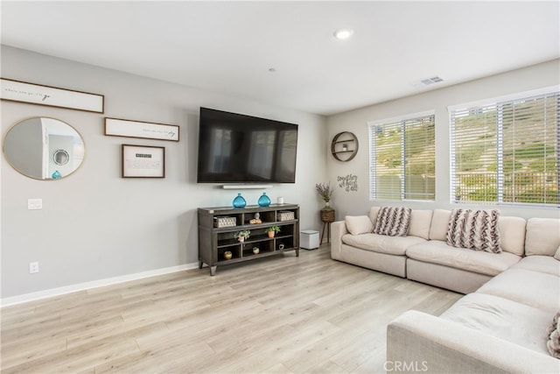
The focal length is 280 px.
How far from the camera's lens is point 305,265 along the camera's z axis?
4090 millimetres

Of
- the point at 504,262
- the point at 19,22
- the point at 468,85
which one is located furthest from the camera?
the point at 468,85

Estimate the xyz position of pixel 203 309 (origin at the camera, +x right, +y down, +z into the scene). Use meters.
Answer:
(-0.73, 1.17, 2.67)

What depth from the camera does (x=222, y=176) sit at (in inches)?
160

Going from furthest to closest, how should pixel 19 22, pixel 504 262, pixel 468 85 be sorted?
pixel 468 85 → pixel 504 262 → pixel 19 22

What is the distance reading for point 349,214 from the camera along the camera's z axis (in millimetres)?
5316

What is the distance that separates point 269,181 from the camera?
4.62m

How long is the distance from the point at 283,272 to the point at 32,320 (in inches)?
102

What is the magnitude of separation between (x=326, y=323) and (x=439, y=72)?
3.20m

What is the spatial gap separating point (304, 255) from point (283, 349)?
106 inches

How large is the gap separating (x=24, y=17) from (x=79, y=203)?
1.80 meters

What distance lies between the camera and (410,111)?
440cm

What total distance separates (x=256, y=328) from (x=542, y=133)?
383 cm

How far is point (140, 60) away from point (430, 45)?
3.07 metres

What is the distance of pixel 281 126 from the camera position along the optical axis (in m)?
4.62

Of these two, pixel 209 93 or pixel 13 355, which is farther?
pixel 209 93

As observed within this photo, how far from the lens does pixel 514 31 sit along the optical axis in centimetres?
253

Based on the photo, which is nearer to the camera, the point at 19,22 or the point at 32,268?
the point at 19,22

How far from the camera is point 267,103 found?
4.80 meters

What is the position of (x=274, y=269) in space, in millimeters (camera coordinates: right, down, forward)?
(-80, 1160, 3941)

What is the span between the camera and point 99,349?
2.04 metres

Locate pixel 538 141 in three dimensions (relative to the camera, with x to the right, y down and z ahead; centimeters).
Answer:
(304, -53, 328)
